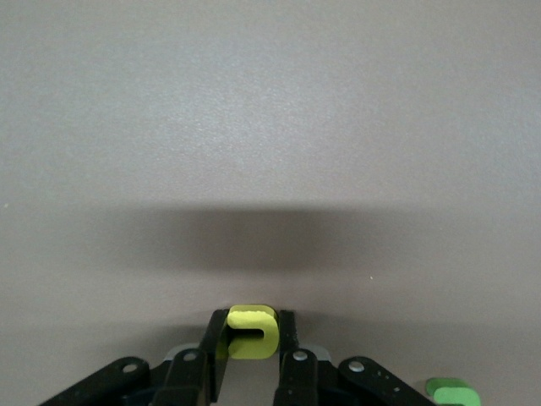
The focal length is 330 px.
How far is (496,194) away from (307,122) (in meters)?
0.098

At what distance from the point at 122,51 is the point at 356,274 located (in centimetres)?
14.6

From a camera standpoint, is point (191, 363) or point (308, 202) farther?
point (308, 202)

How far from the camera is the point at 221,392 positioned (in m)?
0.159

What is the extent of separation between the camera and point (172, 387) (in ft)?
0.306

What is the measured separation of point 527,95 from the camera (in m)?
0.152

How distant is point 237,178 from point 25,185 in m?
0.094

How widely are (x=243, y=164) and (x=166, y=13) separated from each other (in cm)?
7.3

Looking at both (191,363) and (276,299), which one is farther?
(276,299)

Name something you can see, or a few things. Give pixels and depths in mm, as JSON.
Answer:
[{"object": "yellow arch letter", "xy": [254, 318], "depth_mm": 149}, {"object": "dark green letter", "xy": [452, 392], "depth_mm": 159}]

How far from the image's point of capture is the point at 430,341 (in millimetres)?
162

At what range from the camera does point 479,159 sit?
154 millimetres

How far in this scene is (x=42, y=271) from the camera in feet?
0.489

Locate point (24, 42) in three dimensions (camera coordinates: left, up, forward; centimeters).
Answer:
(10.7, 7.0, 14.0)

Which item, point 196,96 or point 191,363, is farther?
point 196,96

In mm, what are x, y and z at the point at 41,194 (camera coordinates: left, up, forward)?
(104, 5, 146)

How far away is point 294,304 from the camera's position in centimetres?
15.6

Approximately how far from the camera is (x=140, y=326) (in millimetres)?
154
